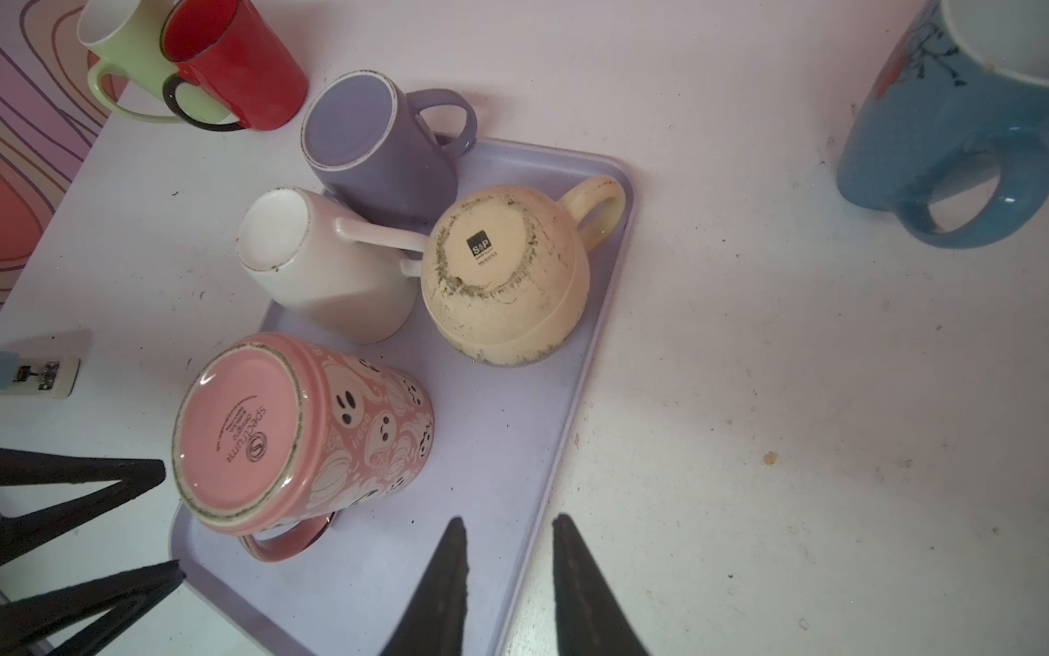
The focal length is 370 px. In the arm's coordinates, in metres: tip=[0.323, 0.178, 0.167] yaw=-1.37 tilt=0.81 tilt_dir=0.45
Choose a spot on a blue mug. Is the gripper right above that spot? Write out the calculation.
Blue mug: pixel (937, 135)
Spot straight below the gripper: (559, 485)
Error right in the picture ≈ 0.187 m
Error up in the picture ≈ 0.147 m
Picture right, in the arm's axes = (cos(yaw), sin(yaw)) = (cos(-1.37), sin(-1.37)) = (0.199, -0.980)
Picture up, in the arm's axes = (-sin(yaw), cos(yaw)) = (0.980, 0.199)
Move = error right * picture right + error up * picture up = 0.187 * (0.199, -0.980) + 0.147 * (0.980, 0.199) = (0.181, -0.154) m
New position = tip + move = (0.323, 0.178) + (0.181, -0.154) = (0.504, 0.024) m
Distance to move = sqrt(0.181^2 + (-0.154)^2) = 0.238 m
Lined up (within 0.02 m)? 0.238 >= 0.02, so no
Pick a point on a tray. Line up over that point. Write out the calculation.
Tray: pixel (325, 602)
Spot straight below the gripper: (559, 485)
Error right in the picture ≈ -0.164 m
Error up in the picture ≈ -0.073 m
Picture right, in the arm's axes = (cos(yaw), sin(yaw)) = (cos(-1.37), sin(-1.37)) = (0.199, -0.980)
Picture up, in the arm's axes = (-sin(yaw), cos(yaw)) = (0.980, 0.199)
Move = error right * picture right + error up * picture up = -0.164 * (0.199, -0.980) + (-0.073) * (0.980, 0.199) = (-0.104, 0.146) m
New position = tip + move = (0.323, 0.178) + (-0.104, 0.146) = (0.219, 0.324) m
Distance to move = sqrt((-0.104)^2 + 0.146^2) = 0.179 m
Lined up to begin with (within 0.02 m)? 0.179 >= 0.02, so no
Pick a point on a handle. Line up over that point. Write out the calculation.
Handle: pixel (424, 99)
Spot straight below the gripper: (559, 485)
Error right in the picture ≈ -0.072 m
Error up in the picture ≈ 0.237 m
Picture right, in the arm's axes = (cos(yaw), sin(yaw)) = (cos(-1.37), sin(-1.37)) = (0.199, -0.980)
Picture up, in the arm's axes = (-sin(yaw), cos(yaw)) = (0.980, 0.199)
Move = error right * picture right + error up * picture up = -0.072 * (0.199, -0.980) + 0.237 * (0.980, 0.199) = (0.218, 0.118) m
New position = tip + move = (0.323, 0.178) + (0.218, 0.118) = (0.541, 0.296) m
Distance to move = sqrt(0.218^2 + 0.118^2) = 0.248 m
Lined up to begin with (within 0.02 m)? 0.248 >= 0.02, so no
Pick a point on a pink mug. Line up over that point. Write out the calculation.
Pink mug: pixel (304, 427)
Spot straight below the gripper: (559, 485)
Error right in the picture ≈ -0.097 m
Error up in the picture ≈ 0.030 m
Picture right, in the arm's axes = (cos(yaw), sin(yaw)) = (cos(-1.37), sin(-1.37)) = (0.199, -0.980)
Picture up, in the arm's axes = (-sin(yaw), cos(yaw)) = (0.980, 0.199)
Move = error right * picture right + error up * picture up = -0.097 * (0.199, -0.980) + 0.030 * (0.980, 0.199) = (0.010, 0.101) m
New position = tip + move = (0.323, 0.178) + (0.010, 0.101) = (0.333, 0.279) m
Distance to move = sqrt(0.010^2 + 0.101^2) = 0.101 m
Lined up to begin with (within 0.02 m)? 0.101 >= 0.02, so no
